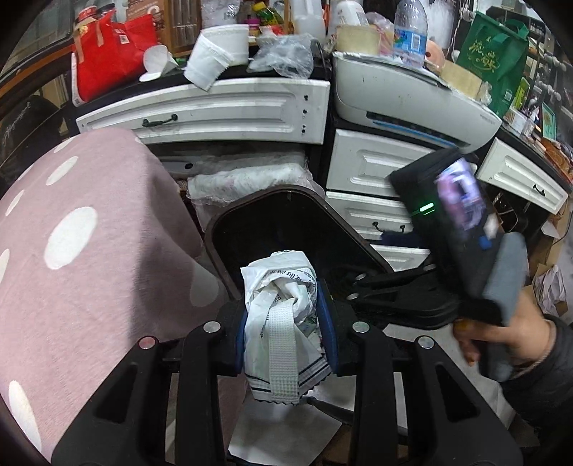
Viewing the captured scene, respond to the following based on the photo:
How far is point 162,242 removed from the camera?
0.449ft

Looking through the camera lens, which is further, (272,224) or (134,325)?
(272,224)

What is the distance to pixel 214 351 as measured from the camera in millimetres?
66

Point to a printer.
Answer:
(412,93)

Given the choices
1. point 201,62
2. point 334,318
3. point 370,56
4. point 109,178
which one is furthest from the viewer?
point 201,62

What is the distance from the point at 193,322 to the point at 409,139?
1.728 feet

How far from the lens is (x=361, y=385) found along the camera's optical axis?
0.048 m

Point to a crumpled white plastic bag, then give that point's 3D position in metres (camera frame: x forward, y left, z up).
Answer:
(283, 312), at (0.086, 0.002, -0.033)

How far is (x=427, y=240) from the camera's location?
0.351 ft

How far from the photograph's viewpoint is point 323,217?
14.67 inches

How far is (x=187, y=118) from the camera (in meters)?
0.416

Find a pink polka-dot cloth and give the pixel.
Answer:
[72, 251]

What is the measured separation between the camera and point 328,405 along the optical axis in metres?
0.383

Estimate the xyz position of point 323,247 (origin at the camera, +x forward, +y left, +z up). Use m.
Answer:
(0.415, -0.068, -0.030)

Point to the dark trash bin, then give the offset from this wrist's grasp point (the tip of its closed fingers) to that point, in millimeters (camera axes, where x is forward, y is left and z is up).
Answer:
(222,229), offset (230, 110, 38)

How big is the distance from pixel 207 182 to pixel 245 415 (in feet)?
2.464

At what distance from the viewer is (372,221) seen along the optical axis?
1.999 feet

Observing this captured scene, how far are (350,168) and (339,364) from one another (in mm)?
499

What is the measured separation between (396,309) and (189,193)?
590 millimetres

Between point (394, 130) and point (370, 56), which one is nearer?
point (370, 56)

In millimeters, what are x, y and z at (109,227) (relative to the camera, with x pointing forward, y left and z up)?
(121, 129, 3)
